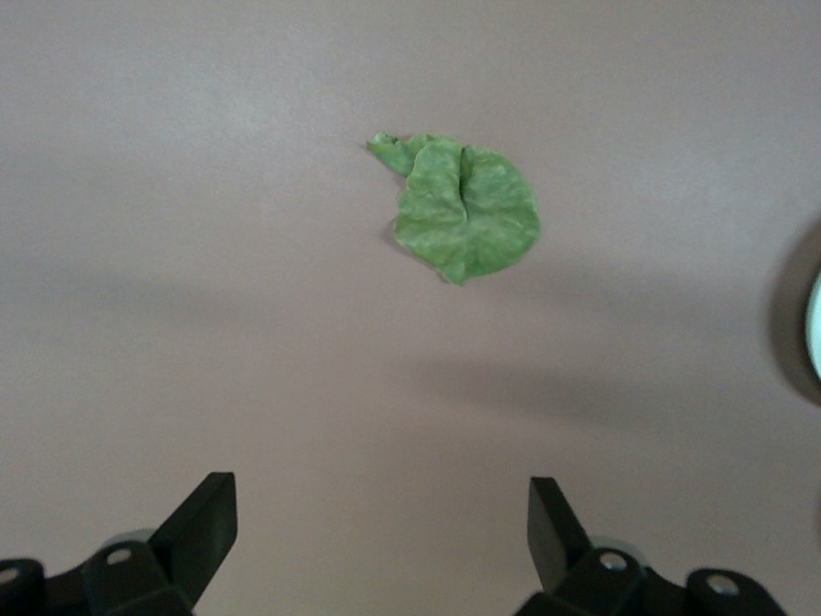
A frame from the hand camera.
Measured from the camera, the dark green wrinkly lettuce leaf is 377 millimeters away.
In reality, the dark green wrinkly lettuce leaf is 98 millimeters wide.
